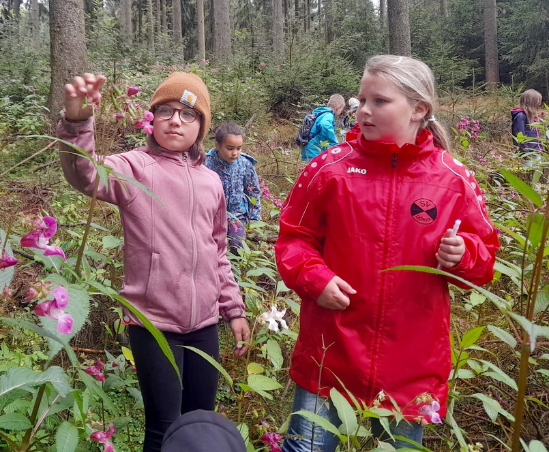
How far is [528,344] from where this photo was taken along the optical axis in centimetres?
77

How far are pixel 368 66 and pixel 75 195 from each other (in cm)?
385

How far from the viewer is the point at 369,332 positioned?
162 centimetres

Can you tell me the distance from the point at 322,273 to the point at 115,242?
98 cm

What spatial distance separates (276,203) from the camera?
4.57m

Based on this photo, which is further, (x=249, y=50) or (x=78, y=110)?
(x=249, y=50)

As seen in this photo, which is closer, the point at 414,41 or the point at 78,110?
the point at 78,110

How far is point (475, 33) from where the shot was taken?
2041cm

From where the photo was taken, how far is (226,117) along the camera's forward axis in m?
10.4

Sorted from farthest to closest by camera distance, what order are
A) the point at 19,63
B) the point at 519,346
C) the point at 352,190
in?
the point at 19,63
the point at 519,346
the point at 352,190

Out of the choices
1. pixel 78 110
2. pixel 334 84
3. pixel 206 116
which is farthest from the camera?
pixel 334 84

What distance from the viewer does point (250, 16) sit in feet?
96.2

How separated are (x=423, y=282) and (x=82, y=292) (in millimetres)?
1114

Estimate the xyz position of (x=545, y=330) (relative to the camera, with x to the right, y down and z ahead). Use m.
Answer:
(0.45, 0.17, 0.82)

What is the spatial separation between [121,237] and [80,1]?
226 inches

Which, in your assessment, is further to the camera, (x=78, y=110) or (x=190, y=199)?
(x=190, y=199)

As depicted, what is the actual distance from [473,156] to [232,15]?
26321 millimetres

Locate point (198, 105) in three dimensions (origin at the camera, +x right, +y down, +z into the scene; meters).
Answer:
(-0.32, -0.51, 2.05)

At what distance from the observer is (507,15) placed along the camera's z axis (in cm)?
2066

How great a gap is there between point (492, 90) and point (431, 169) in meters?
15.1

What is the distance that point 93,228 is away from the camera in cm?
394

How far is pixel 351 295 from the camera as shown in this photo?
5.41ft

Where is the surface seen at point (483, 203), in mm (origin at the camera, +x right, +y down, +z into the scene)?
(731, -77, 1715)
